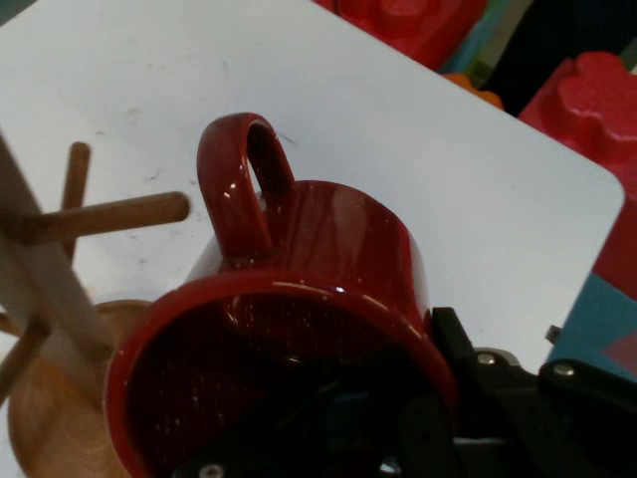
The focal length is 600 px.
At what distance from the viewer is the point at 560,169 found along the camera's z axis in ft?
1.946

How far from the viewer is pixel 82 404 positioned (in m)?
0.424

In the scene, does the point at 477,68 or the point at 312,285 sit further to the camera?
the point at 477,68

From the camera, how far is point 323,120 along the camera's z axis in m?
0.589

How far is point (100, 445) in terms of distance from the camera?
41.5 centimetres

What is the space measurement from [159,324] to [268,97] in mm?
490

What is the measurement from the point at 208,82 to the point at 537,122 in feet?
1.344

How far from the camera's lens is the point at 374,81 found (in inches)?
24.42

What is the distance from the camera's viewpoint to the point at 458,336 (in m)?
0.152

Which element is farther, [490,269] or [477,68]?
[477,68]

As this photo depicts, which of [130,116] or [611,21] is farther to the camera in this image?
[611,21]

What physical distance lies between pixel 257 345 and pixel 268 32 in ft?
1.653

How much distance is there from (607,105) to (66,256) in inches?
26.15

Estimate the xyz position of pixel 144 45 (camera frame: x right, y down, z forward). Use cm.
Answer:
(-17.4, -19.3, 60.7)

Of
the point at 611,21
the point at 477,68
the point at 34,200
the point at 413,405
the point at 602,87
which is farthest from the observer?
the point at 477,68

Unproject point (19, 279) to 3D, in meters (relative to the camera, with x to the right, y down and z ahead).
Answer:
(-0.104, 0.014, 0.212)

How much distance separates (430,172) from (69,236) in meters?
0.427

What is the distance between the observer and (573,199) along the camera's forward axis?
0.578 metres

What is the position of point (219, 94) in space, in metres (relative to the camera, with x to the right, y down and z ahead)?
(-0.097, -0.141, 0.589)

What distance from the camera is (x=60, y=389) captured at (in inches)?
16.81

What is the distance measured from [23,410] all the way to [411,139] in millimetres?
402

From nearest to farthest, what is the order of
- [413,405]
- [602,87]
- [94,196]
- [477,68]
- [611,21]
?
[413,405], [94,196], [602,87], [611,21], [477,68]

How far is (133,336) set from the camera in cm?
13.3
